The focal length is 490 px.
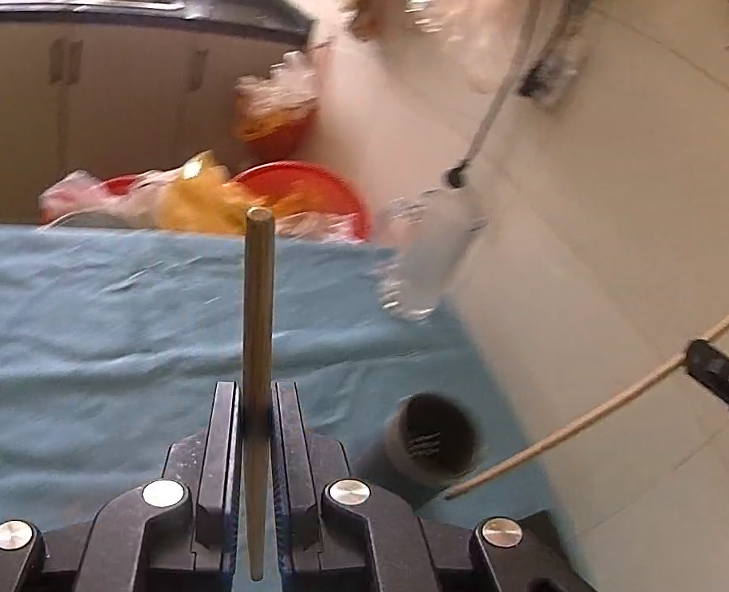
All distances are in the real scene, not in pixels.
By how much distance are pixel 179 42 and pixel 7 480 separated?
1268 mm

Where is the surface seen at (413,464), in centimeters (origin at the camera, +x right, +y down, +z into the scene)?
(4.1, 12.8, 36.1)

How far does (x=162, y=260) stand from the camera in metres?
0.539

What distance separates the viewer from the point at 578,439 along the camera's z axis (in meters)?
0.618

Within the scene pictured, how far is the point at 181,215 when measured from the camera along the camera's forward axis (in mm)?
838

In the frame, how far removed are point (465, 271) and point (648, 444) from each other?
430 millimetres

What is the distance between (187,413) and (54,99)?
1.215m

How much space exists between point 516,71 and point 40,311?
0.716 meters

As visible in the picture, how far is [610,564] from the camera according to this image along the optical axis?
21.15 inches

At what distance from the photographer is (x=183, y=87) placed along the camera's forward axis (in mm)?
1282

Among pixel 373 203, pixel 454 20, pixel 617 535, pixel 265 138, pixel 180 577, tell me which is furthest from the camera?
pixel 265 138

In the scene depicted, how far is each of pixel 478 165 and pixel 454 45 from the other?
0.203 m

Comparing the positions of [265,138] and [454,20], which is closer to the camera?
[454,20]

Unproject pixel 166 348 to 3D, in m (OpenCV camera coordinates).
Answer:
(-0.194, 0.054, 0.456)

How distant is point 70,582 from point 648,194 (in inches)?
25.09

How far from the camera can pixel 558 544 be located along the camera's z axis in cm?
45.1

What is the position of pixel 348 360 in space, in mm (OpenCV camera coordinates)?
(-17, 71, 540)

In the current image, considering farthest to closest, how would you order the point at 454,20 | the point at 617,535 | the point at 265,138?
the point at 265,138
the point at 454,20
the point at 617,535

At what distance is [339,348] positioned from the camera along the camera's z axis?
1.790ft

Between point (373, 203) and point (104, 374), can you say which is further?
point (373, 203)

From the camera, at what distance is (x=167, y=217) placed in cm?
84.1

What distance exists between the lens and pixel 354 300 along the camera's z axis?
2.035 feet
